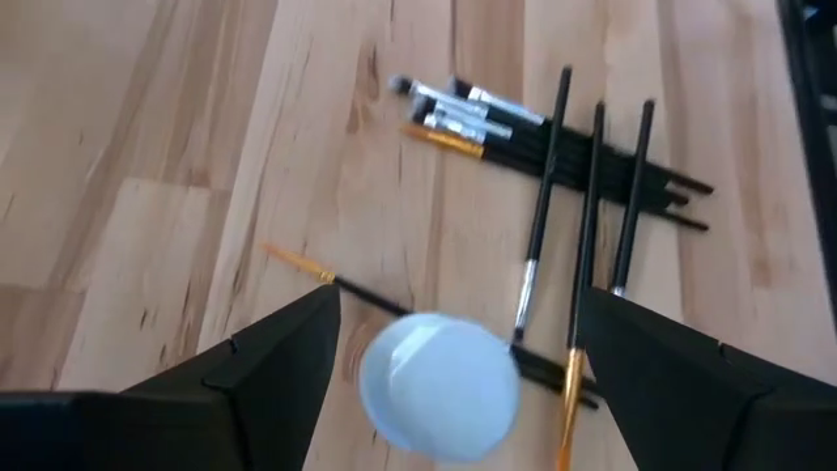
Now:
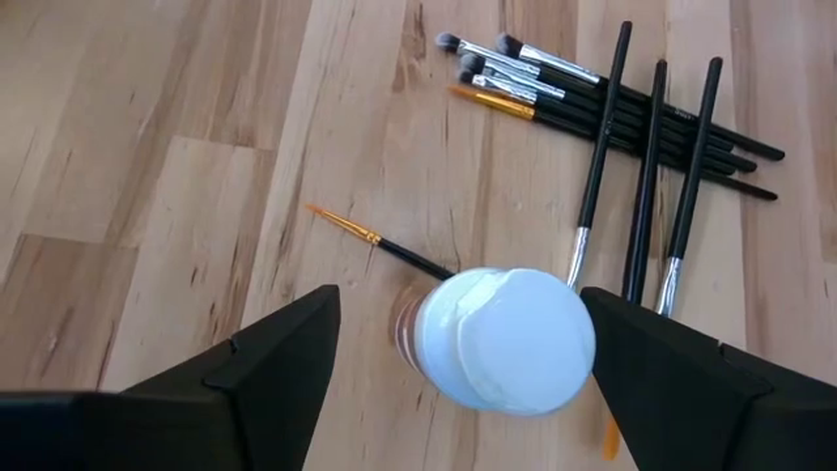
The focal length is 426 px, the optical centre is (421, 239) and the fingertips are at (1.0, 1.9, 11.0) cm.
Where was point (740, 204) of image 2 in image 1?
[677, 234]
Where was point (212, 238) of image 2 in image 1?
[163, 280]
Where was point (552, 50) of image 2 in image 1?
[500, 93]
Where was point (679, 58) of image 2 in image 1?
[616, 100]
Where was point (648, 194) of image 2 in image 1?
[591, 226]
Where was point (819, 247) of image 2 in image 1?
[748, 274]
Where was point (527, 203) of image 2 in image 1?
[478, 239]
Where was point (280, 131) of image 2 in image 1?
[235, 171]
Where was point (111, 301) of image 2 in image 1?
[55, 348]
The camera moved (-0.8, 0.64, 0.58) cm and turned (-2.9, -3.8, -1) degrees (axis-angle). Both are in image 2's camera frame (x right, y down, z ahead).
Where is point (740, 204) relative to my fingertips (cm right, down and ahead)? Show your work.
Match in image 1: (677, 234)
Lens distortion: small, but there's too little parallax to triangulate reliably
Estimated depth ≈ 20.6 cm
Right of the camera ≈ 15.7 cm
Down from the camera ≈ -1.7 cm
Offset = (right, down, depth) - fingertips = (15.7, -1.7, 20.6) - (1.0, 1.9, 11.0) = (14.7, -3.6, 9.6) cm
Would closing now pinch that exact spot? no
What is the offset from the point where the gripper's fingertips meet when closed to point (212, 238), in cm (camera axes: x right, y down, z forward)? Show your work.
Match in image 1: (163, 280)
Lens distortion: small
With the camera's turn undone = (163, 280) rotated by (2.9, 3.8, 1) degrees = (200, 253)
Disparity in y = 253 - 238 = 15 px
Pixels from centre = 253 - 239 = 14 px
Depth = (focal length * move down - pixels from centre * move ahead) / disparity = (426 * 0.64 - 14 * 0.58) / 15 = (272.64 - 8.12) / 15 = 264.52 / 15 = 17.6 cm
Right of the camera = (x - centre x) * depth / focal length = (212 - 421) * 17.6 / 426 = -8.6 cm
Down from the camera = (y - centre y) * depth / focal length = (238 - 239) * 17.6 / 426 = 0.0 cm
Offset = (right, down, depth) - fingertips = (-8.6, 0.0, 17.6) - (1.0, 1.9, 11.0) = (-9.6, -1.9, 6.6) cm
Would closing now pinch that exact spot? no
